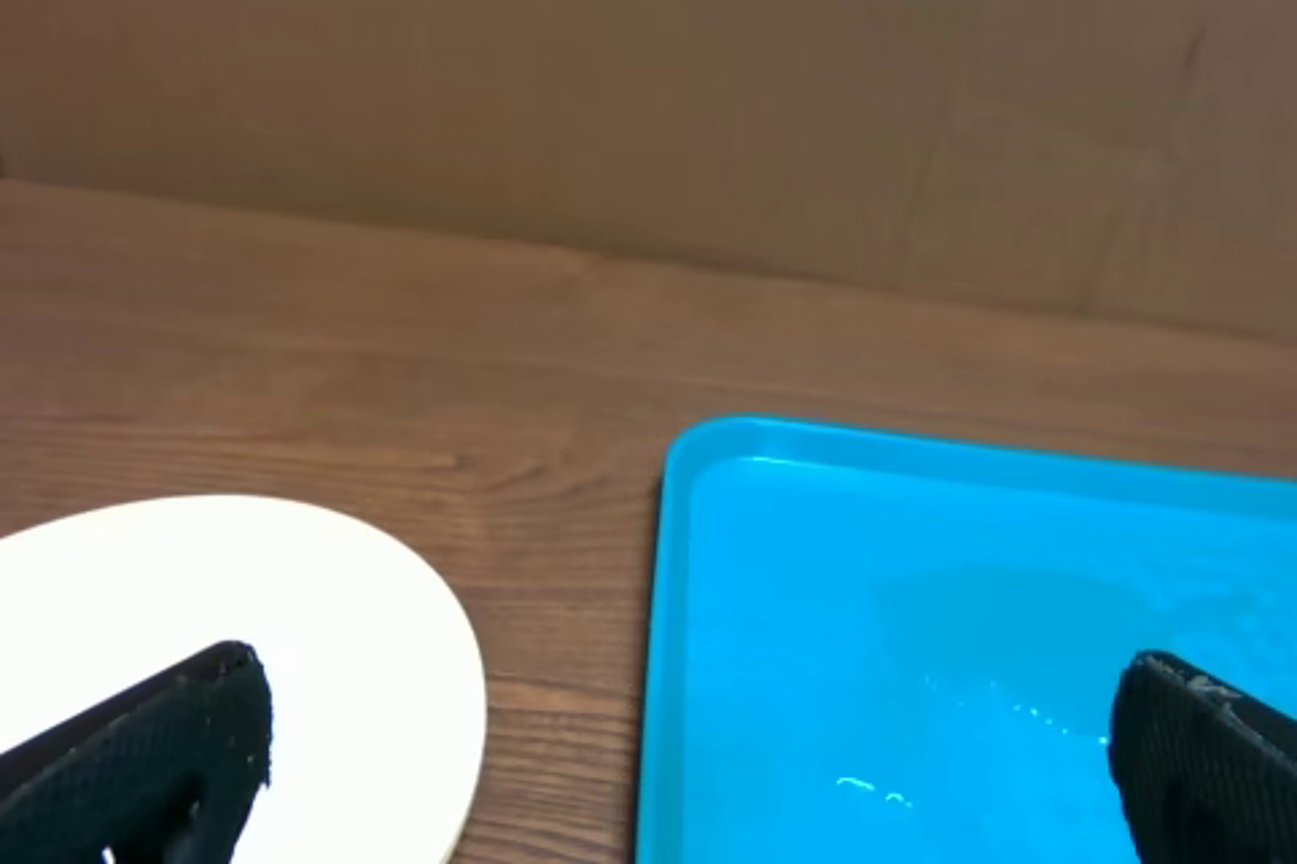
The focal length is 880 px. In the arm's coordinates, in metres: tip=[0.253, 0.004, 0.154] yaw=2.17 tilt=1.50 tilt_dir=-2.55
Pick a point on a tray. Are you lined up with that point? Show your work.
Tray: at (1066, 623)
Spot straight below the gripper: below the picture
Gap right in the picture ≈ 0.175 m
Gap up in the picture ≈ 0.188 m
Picture right, in the arm's axes = (cos(yaw), sin(yaw)) = (cos(2.17), sin(2.17)) = (-0.564, 0.826)
Picture up, in the arm's axes = (-sin(yaw), cos(yaw)) = (-0.826, -0.564)
Move = gap right * picture right + gap up * picture up = 0.175 * (-0.564, 0.826) + 0.188 * (-0.826, -0.564) = (-0.254, 0.039) m
New position = tip + move = (0.253, 0.004) + (-0.254, 0.039) = (-0.001, 0.043) m
Distance to move = sqrt((-0.254)^2 + 0.039^2) = 0.257 m
Lined up (within 0.02 m)? 0.257 >= 0.02, so no
